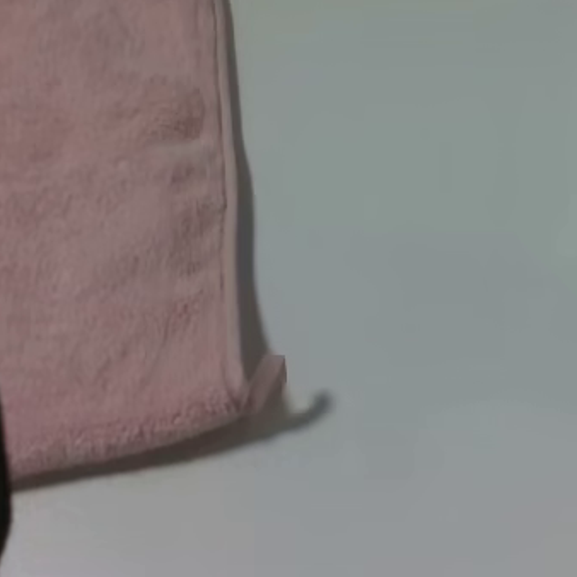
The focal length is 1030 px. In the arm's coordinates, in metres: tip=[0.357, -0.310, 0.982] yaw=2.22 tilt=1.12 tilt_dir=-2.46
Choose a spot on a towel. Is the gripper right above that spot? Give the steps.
Towel: at (5, 202)
Going straight down, the gripper lands: below the image
Error right in the image ≈ -0.174 m
Error up in the image ≈ 0.235 m
Image right, in the arm's axes = (cos(yaw), sin(yaw)) = (cos(2.22), sin(2.22)) = (-0.605, 0.797)
Image up, in the arm's axes = (-sin(yaw), cos(yaw)) = (-0.797, -0.605)
Move = error right × image right + error up × image up = -0.174 × (-0.605, 0.797) + 0.235 × (-0.797, -0.605) = (-0.082, -0.281) m
Goal = tip + move = (0.357, -0.310) + (-0.082, -0.281) = (0.275, -0.591) m
Length of the move = √((-0.082)² + (-0.281)²) = 0.293 m
Lined up (within 0.02 m)? 0.293 ≥ 0.02, so no
